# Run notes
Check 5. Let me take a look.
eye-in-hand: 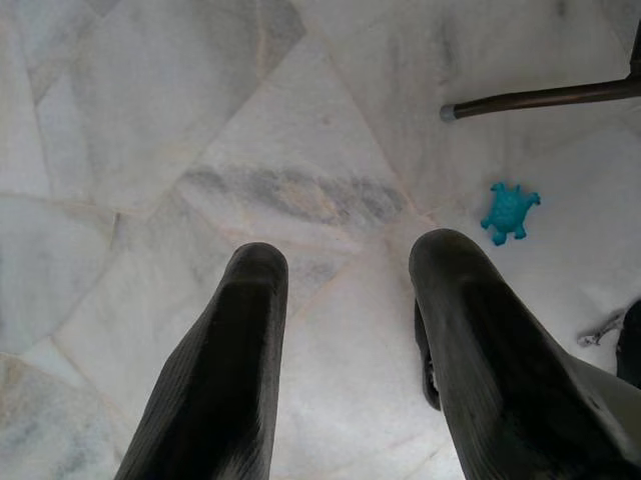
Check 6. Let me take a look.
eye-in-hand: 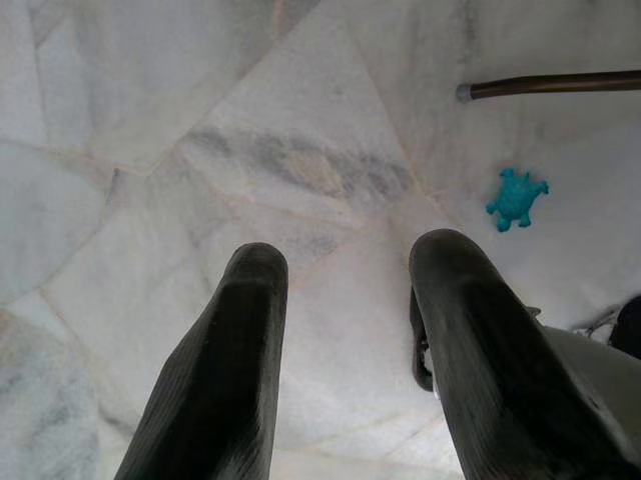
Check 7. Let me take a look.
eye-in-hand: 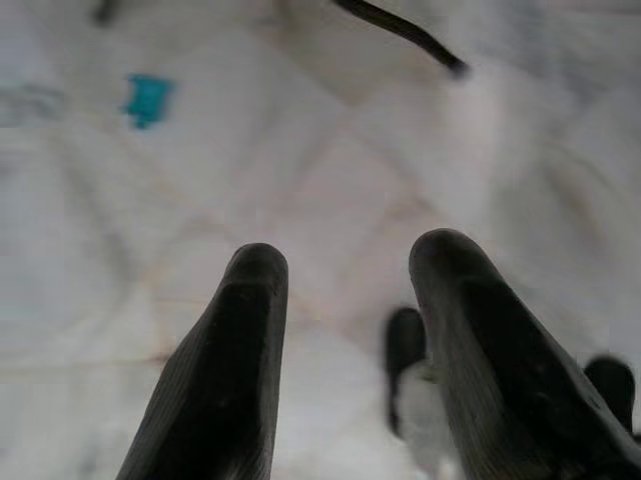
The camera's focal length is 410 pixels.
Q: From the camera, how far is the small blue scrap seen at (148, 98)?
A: 763 mm.
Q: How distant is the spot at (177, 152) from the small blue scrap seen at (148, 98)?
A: 119 mm.
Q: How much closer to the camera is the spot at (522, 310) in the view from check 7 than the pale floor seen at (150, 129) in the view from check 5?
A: 700 mm.
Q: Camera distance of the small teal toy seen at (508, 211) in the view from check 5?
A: 631 mm.
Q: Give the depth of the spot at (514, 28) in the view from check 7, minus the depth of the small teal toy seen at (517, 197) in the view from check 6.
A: 148 mm.
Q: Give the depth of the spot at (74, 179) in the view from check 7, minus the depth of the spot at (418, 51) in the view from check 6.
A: 102 mm.
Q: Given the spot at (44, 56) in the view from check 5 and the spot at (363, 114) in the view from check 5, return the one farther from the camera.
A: The spot at (44, 56) in the view from check 5.
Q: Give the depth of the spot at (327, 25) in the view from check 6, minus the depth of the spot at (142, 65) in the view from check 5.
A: -107 mm.
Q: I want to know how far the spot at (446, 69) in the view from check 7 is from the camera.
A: 746 mm.
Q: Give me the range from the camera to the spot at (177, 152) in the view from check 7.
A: 752 mm.
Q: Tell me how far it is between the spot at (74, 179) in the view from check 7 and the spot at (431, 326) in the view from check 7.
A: 834 mm.
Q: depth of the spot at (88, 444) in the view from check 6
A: 775 mm.
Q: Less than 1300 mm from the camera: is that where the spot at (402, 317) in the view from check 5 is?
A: Yes.
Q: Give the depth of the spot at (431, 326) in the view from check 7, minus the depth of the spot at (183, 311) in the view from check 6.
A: -637 mm.
